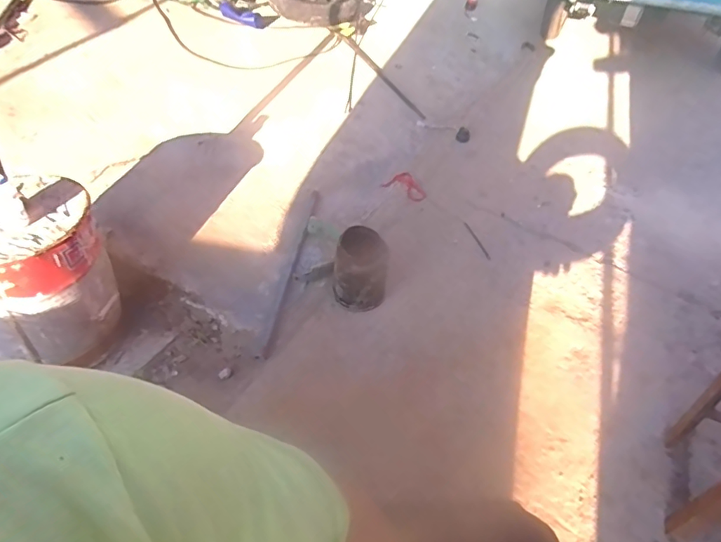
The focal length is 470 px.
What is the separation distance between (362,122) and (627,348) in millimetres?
1119

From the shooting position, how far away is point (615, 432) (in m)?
0.969

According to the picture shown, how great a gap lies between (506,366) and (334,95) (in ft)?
3.860

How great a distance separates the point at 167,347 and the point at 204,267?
0.213 metres

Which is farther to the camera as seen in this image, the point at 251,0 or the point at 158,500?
the point at 251,0

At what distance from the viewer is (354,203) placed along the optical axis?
1.476 metres

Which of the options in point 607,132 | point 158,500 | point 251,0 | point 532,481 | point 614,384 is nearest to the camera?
point 158,500

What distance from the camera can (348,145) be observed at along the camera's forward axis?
5.302ft

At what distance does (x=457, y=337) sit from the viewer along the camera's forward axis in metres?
1.142

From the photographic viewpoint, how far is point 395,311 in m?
1.198

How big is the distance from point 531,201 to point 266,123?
0.928m

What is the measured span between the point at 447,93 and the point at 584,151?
1.907 feet

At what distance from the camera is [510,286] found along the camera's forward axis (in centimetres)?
126.2

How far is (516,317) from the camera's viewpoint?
3.899 feet

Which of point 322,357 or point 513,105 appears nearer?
point 322,357

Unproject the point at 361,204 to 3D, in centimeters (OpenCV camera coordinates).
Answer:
(0.3, -20.8, 148.4)

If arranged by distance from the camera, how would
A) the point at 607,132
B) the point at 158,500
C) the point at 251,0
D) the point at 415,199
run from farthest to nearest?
the point at 251,0 > the point at 607,132 > the point at 415,199 > the point at 158,500

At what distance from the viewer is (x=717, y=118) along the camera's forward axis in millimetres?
1950

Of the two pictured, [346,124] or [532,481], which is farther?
[346,124]

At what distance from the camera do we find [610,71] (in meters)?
2.208

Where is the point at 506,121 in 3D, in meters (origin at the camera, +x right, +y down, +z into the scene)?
(0.568, -0.584, 1.848)

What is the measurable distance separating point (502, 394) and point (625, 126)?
1.381 meters

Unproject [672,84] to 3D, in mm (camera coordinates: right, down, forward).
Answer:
(1421, -847, 2154)
